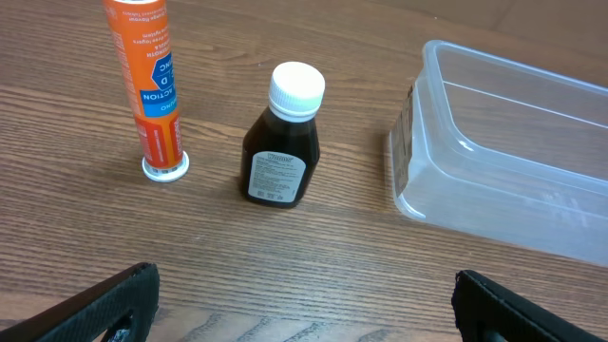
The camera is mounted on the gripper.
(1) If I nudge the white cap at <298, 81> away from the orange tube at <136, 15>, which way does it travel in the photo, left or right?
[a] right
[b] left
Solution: a
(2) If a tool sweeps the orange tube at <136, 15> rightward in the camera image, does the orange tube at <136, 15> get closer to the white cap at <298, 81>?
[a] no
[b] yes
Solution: b
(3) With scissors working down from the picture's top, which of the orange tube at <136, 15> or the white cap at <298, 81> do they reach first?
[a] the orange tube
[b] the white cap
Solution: a
